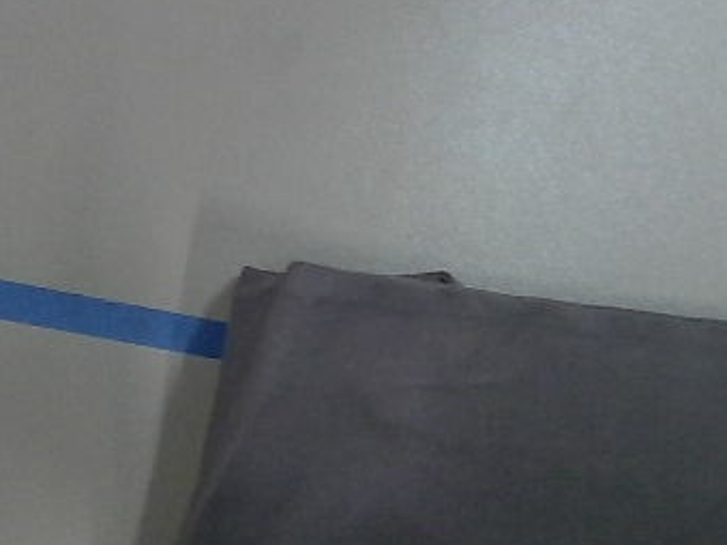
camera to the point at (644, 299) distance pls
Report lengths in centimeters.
29.2
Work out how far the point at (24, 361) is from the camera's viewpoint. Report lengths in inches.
9.7
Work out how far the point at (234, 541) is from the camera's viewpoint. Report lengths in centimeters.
24.5
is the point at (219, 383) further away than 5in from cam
Yes.
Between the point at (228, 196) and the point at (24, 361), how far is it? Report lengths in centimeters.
6.9
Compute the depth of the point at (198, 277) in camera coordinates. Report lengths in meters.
0.262
